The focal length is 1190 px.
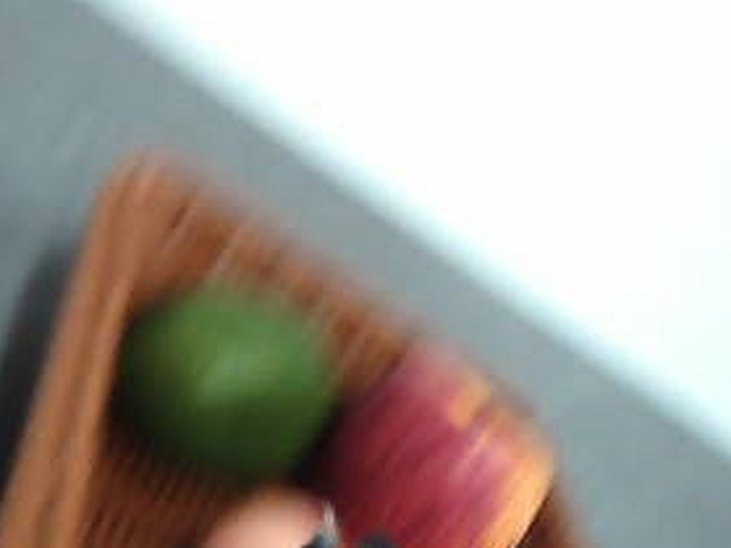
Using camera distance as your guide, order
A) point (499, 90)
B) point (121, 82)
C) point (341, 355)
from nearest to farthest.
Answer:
point (341, 355)
point (121, 82)
point (499, 90)

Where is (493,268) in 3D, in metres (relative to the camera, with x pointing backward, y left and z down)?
(-0.804, -0.087, -0.004)

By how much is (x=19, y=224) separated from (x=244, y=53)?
330mm

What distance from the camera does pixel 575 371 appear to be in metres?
0.76

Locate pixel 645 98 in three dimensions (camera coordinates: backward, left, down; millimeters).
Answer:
(-766, -180, -113)

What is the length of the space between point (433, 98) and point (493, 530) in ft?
1.43

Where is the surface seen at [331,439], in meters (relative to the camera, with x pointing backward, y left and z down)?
(-0.386, 0.011, 0.054)

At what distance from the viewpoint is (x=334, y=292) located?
16.97 inches

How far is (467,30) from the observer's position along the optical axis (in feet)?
2.42

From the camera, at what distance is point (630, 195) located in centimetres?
80.0

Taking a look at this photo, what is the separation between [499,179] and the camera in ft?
2.59

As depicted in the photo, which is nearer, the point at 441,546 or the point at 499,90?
the point at 441,546

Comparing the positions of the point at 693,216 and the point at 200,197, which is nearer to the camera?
the point at 200,197

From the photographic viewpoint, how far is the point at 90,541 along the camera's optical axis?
1.044ft

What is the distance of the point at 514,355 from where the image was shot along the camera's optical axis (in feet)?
2.30

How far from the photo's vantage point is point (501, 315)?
2.438ft

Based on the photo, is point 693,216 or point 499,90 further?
point 693,216

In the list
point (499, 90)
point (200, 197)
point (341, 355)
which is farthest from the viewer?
point (499, 90)

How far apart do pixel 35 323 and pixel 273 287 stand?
0.274 ft

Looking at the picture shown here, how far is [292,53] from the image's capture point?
2.427 ft

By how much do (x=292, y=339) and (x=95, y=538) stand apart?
8.4 centimetres

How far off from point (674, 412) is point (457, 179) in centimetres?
23.3

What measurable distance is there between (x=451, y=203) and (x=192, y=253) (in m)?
0.40
